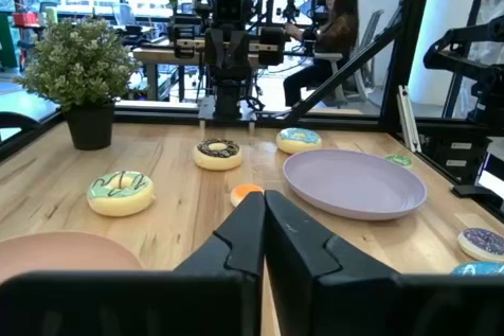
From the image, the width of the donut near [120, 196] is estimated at 7.9 cm.
